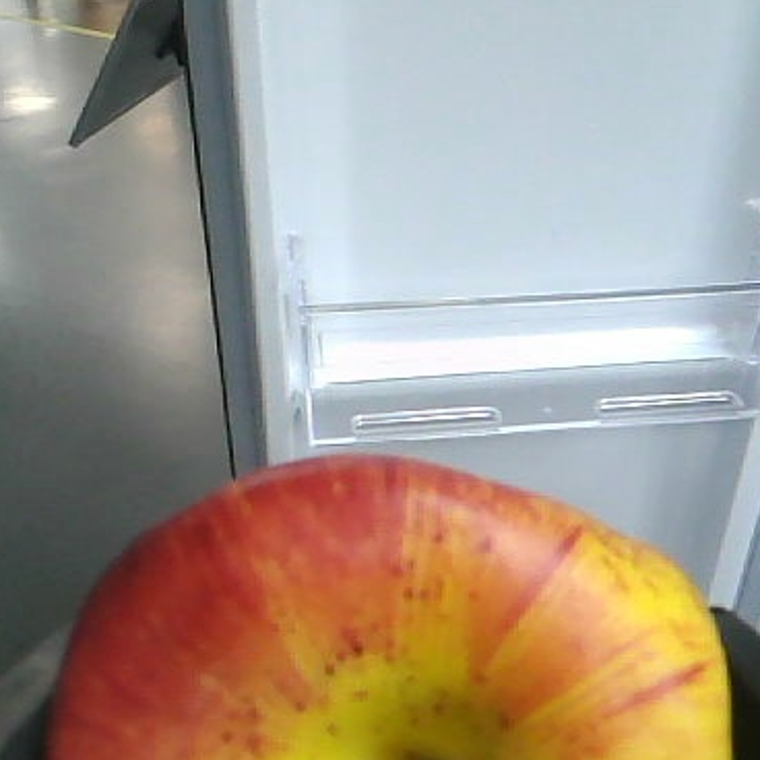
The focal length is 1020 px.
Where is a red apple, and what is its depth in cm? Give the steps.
Pixel: (387, 721)
Opposite edges: (54, 703), (730, 703)
Size in the image = 730 - 54 = 676 px
True size ~ 6.0 cm
Depth = focal length * true size / size in the image = 1020 * 6.0 / 676 = 9.1 cm
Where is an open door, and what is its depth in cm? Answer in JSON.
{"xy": [542, 145], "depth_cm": 55.8}
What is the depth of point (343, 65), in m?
0.51
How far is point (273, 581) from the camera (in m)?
0.09
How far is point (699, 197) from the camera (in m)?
0.59
